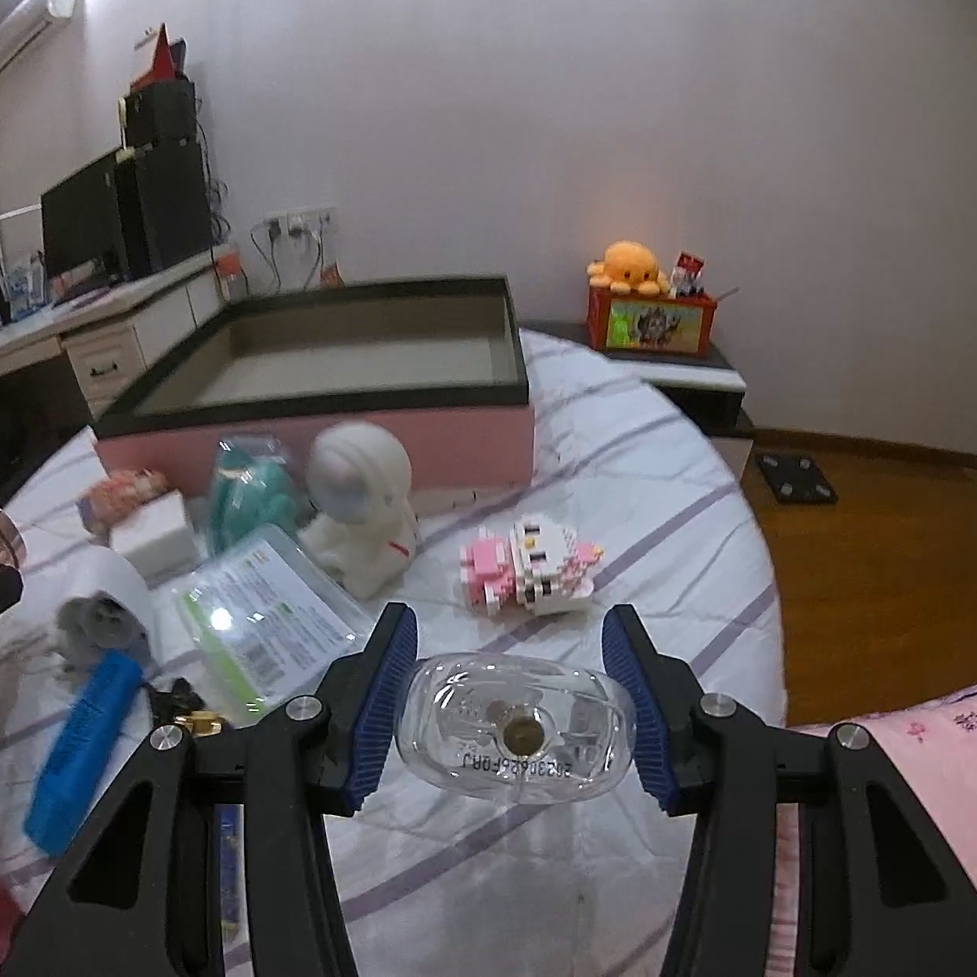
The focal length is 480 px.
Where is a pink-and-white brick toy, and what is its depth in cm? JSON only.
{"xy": [539, 565], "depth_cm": 18.5}
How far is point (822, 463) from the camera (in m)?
1.507
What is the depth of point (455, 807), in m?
0.131
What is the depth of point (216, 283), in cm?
114.9
